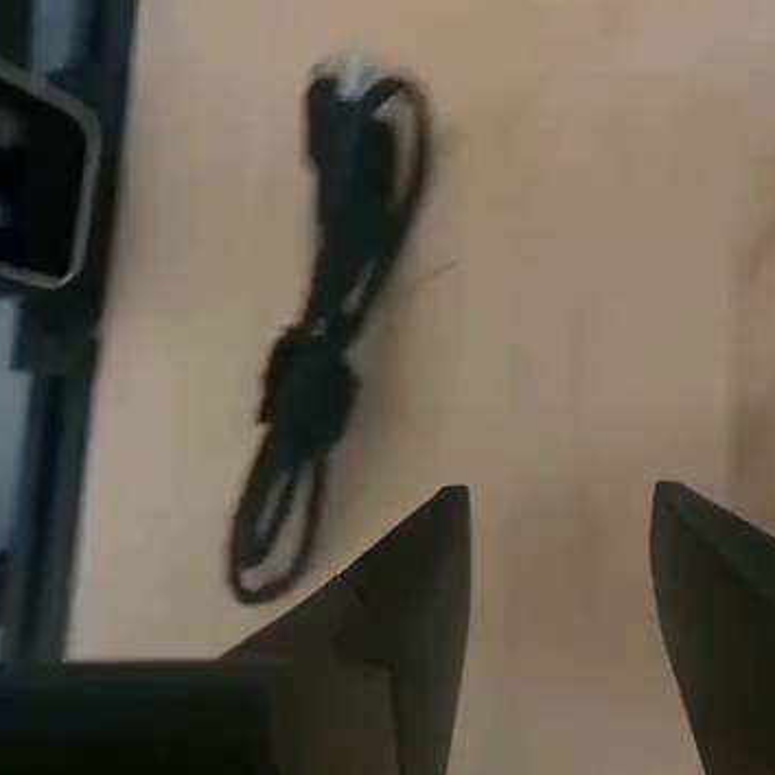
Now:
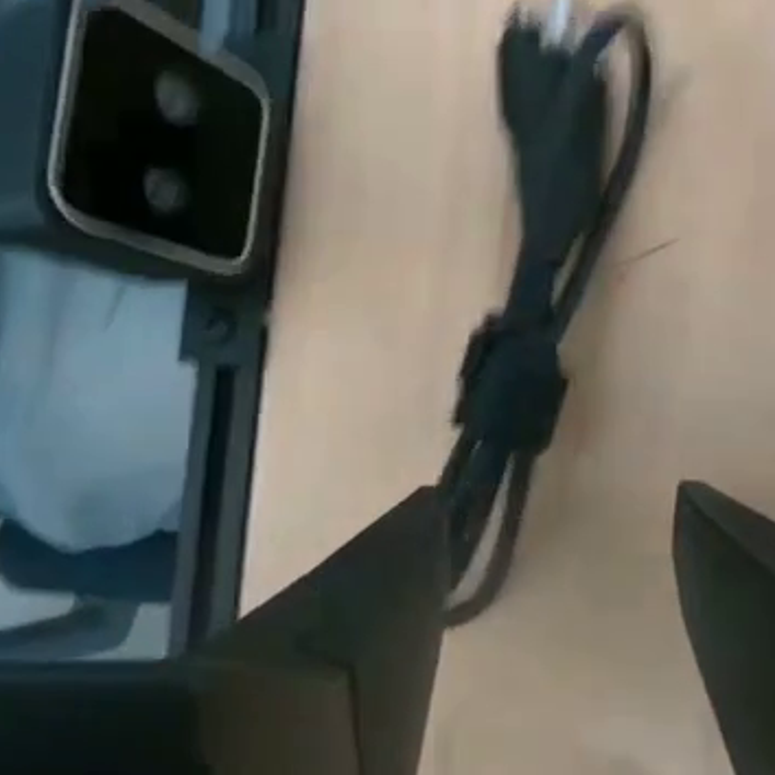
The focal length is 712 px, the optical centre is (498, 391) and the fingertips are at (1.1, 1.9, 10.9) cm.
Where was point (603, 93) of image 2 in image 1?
[390, 137]
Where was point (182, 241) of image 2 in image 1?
[9, 261]
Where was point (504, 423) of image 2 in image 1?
[305, 422]
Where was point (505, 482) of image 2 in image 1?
[306, 475]
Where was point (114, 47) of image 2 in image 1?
out of view
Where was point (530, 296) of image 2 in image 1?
[325, 315]
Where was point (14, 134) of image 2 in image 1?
out of view
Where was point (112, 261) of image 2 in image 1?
out of view
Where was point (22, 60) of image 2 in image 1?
out of view
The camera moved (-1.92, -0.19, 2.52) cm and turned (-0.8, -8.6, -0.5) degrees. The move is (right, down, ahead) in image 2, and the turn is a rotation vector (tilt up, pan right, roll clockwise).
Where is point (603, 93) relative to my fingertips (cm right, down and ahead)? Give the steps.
In image 1: (390, 137)
Lens distortion: small
Corrected for the turn = (390, 137) rotated by (0.8, 8.6, 0.5) degrees = (500, 128)
Shift in x = 500 − 603 = -103 px
Pixels from centre = 500 − 498 = 2 px
Depth = (focal length × move right − pixels from centre × move ahead) / shift = (712 × (-1.92) − 2 × 2.52) / (-103) = (-1367.04 − 5.04) / (-103) = -1372.08 / (-103) = 13.3 cm
Right of the camera = (x − centre x) × depth / focal length = (603 − 498) × 13.3 / 712 = 2.0 cm
Down from the camera = (y − centre y) × depth / focal length = (93 − 391) × 13.3 / 712 = -5.6 cm
From the fingertips = (right, down, depth) − fingertips = (2.0, -5.6, 13.3) − (1.1, 1.9, 10.9) = (0.9, -7.5, 2.4) cm
Is that point where the fingertips would close? no
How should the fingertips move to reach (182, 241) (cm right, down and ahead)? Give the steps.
In image 1: (9, 261)
Lens distortion: small, but the shift is too small to rely on once the turn is undone
Depth by eye ≈ 14.2 cm
Right of the camera = (x − centre x) × depth / focal length = (182 − 498) × 14.2 / 712 = -6.3 cm
Down from the camera = (y − centre y) × depth / focal length = (241 − 391) × 14.2 / 712 = -3.0 cm
From the fingertips = (right, down, depth) − fingertips = (-6.3, -3.0, 14.2) − (1.1, 1.9, 10.9) = (-7.4, -4.9, 3.3) cm
Is that point where the fingertips would close? no
